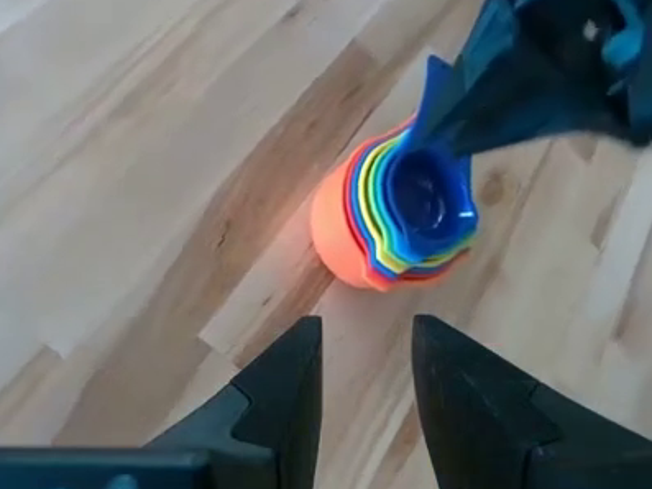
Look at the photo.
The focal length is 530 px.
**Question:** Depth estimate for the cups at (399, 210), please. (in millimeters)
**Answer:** 279 millimetres or so.

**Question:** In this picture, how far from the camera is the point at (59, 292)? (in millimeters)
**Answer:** I'd say 257 millimetres.

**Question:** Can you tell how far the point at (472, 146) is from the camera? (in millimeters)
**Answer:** It's about 240 millimetres away.

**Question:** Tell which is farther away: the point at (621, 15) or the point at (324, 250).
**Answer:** It's the point at (324, 250).

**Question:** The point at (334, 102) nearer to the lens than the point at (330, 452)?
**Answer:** No

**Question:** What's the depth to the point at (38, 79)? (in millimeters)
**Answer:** That's 274 millimetres.

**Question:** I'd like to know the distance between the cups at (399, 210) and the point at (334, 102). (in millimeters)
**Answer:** My estimate is 114 millimetres.

